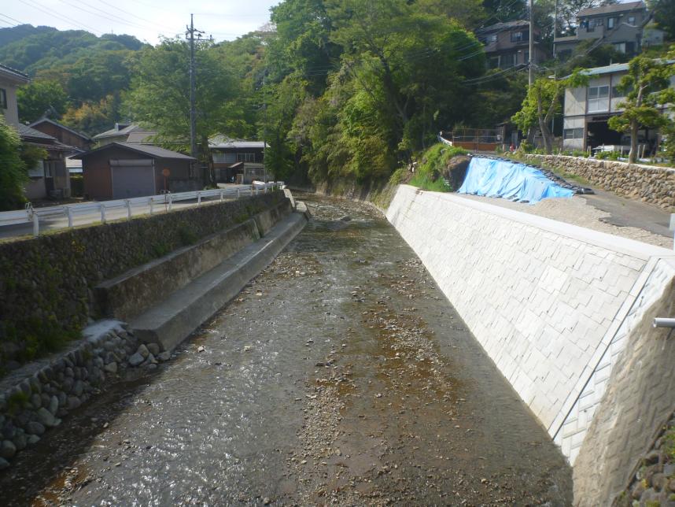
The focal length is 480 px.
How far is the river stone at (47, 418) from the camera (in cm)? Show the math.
Opposite edges: (37, 410), (56, 425)
Real size ≈ 35.6 cm
Size in the image = √((56 - 37)² + (425 - 410)²) = 24 px
Depth = focal length · real size / size in the image = 480 · 35.6 / 24 = 712.0 cm
